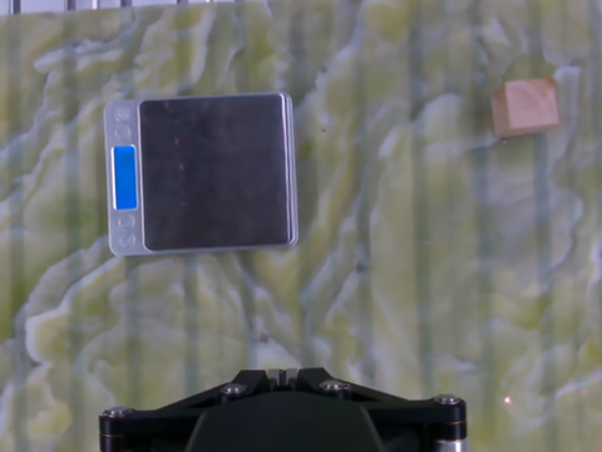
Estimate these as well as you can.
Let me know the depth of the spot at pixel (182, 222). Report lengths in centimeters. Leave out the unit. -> 37.7
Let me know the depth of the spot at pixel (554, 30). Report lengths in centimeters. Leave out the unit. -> 39.2
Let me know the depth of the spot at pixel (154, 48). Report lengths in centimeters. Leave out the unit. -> 39.7
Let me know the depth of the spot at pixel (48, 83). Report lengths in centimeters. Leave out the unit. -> 39.7
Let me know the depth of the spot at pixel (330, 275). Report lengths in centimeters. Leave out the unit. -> 39.0
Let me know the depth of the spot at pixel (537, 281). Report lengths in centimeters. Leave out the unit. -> 38.7
